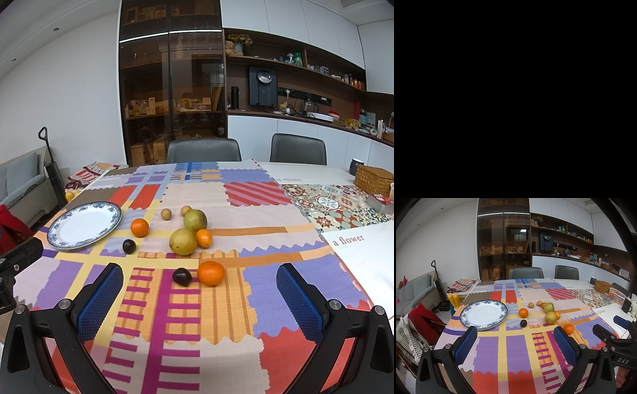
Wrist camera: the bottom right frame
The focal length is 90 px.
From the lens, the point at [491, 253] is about 1317 millimeters away.
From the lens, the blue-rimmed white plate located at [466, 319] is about 355 millimeters away.
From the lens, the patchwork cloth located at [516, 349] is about 249 millimeters away.
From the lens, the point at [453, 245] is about 1291 millimeters away.
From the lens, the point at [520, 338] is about 286 millimeters away.
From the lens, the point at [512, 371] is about 184 millimeters away.
